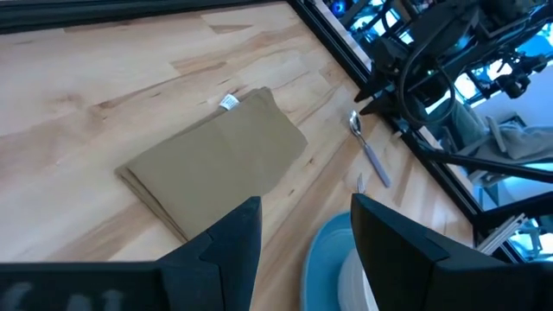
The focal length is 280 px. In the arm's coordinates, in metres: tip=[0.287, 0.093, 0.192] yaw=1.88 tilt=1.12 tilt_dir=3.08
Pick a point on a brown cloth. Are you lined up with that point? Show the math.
Brown cloth: at (221, 163)
Spot straight below the gripper: (154, 294)
Offset right in the image ≈ 0.034 m
Offset up in the image ≈ 0.139 m
Image right, in the arm's axes = (cos(yaw), sin(yaw)) = (cos(1.88), sin(1.88)) = (-0.304, 0.953)
Image up, in the arm's axes = (-sin(yaw), cos(yaw)) = (-0.953, -0.304)
Move = offset right × image right + offset up × image up = 0.034 × (-0.304, 0.953) + 0.139 × (-0.953, -0.304) = (-0.143, -0.010) m
Target = tip + move = (0.287, 0.093) + (-0.143, -0.010) = (0.144, 0.083) m
Distance to move = √((-0.143)² + (-0.010)²) = 0.143 m
Lined up (within 0.02 m)? 0.143 ≥ 0.02, so no
